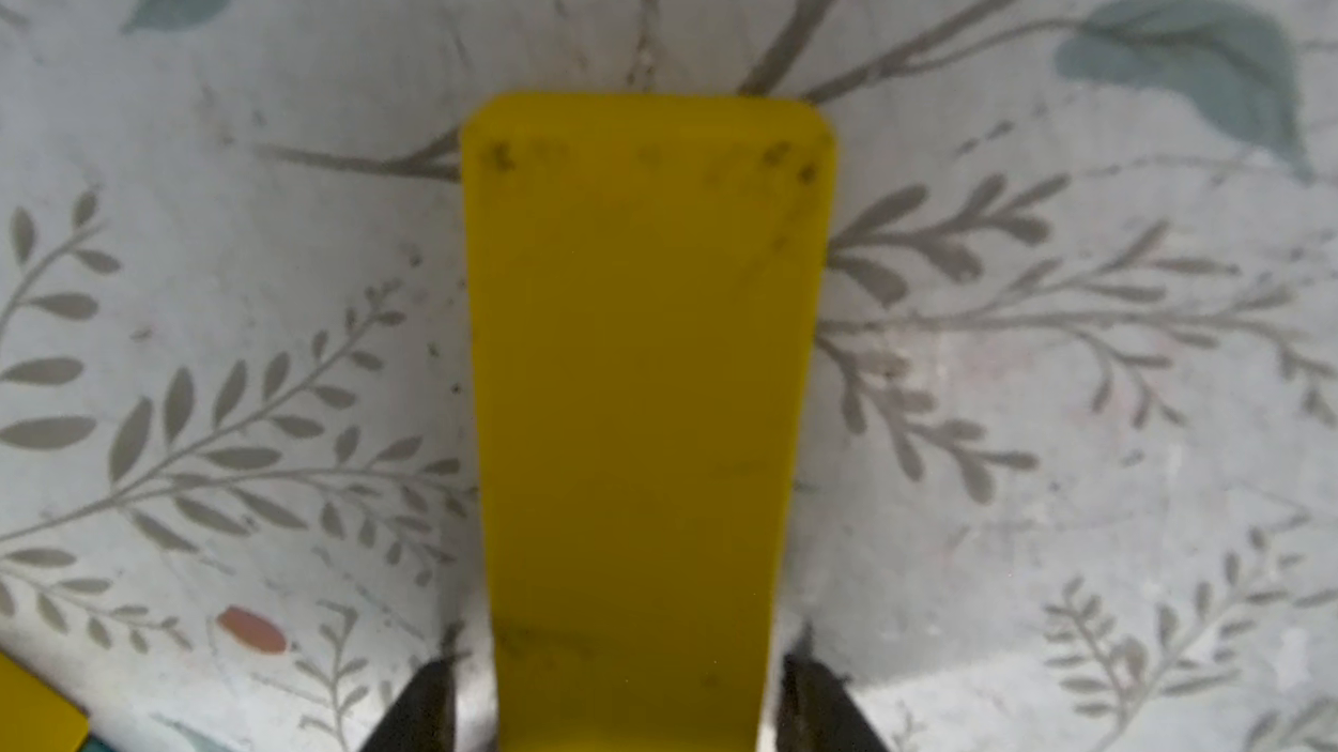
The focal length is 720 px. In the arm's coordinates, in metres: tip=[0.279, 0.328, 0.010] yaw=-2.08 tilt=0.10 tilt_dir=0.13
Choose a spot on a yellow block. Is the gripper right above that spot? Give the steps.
Yellow block: at (631, 751)
Going straight down, the gripper lands at: (638, 702)
Error right in the picture ~ 0.000 m
Error up in the picture ~ 0.008 m, ignoring height (the point only appears below the landing spot because of the viewpoint)
Picture right, in the arm's axes = (cos(yaw), sin(yaw)) = (cos(-2.08), sin(-2.08)) = (-0.487, -0.873)
Picture up, in the arm's axes = (-sin(yaw), cos(yaw)) = (0.873, -0.487)
Move = error right * picture right + error up * picture up = 0.000 * (-0.487, -0.873) + 0.008 * (0.873, -0.487) = (0.007, -0.004) m
Target = tip + move = (0.279, 0.328) + (0.007, -0.004) = (0.286, 0.324) m
Distance to move = sqrt(0.007**2 + (-0.004)**2) = 0.008 m
Lined up (within 0.02 m)? 0.008 < 0.02, so yes
